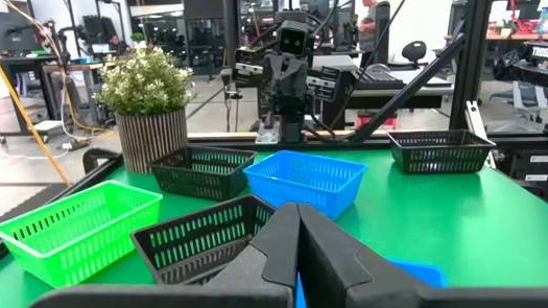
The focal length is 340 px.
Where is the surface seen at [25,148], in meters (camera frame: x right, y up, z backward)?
(-2.501, 0.053, -3.297)

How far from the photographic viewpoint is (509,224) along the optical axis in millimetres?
440

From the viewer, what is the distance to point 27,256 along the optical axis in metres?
0.30

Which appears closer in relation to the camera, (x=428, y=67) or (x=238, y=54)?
(x=238, y=54)

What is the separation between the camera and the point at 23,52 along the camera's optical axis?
3333mm

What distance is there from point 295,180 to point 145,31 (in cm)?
437.7

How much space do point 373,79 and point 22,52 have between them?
144.43 inches

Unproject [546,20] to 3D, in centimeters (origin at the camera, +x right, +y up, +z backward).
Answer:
(260.8, 127.9, -332.7)

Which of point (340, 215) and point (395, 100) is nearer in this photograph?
point (340, 215)

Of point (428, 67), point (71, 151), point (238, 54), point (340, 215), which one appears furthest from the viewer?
point (71, 151)

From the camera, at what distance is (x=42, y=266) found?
0.30m

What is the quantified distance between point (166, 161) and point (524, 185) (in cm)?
80.3

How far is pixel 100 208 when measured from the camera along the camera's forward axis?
0.45 meters

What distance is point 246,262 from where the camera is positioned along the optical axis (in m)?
0.07

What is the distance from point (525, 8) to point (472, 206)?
170.54 inches

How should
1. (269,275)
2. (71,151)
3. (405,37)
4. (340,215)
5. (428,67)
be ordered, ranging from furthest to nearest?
(405,37)
(71,151)
(428,67)
(340,215)
(269,275)

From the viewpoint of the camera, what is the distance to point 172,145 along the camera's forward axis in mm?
654

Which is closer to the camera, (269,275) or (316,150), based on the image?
(269,275)

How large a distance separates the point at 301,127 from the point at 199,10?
3.99m

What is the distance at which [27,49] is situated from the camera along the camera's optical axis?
337.2 centimetres

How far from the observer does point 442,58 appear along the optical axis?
742 millimetres

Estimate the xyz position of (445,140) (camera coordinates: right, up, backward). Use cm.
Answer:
(34.2, 2.7, -68.5)

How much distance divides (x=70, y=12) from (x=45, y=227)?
4182 mm
